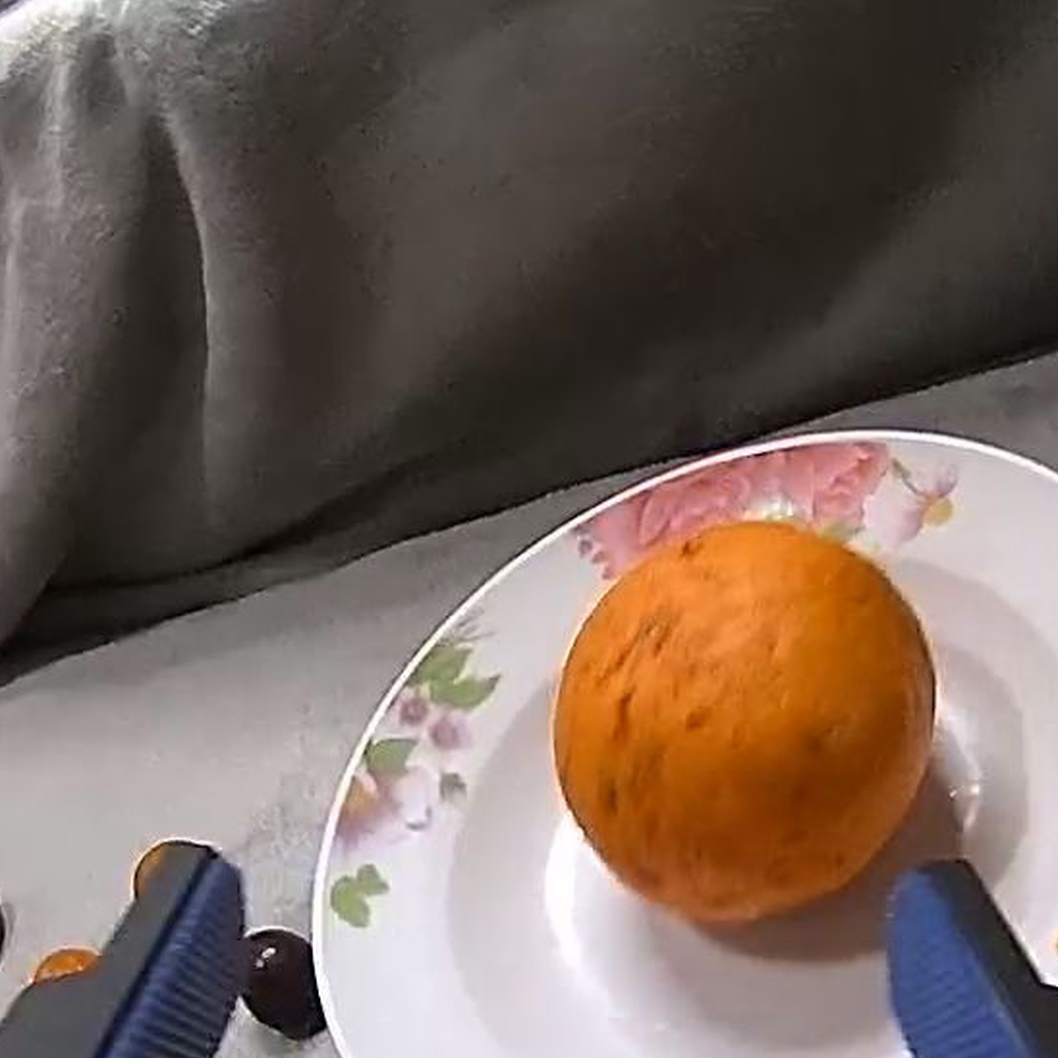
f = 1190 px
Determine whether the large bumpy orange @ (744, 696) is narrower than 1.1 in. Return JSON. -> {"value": false}
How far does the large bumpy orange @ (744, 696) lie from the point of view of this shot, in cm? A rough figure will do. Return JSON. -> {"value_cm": 19}
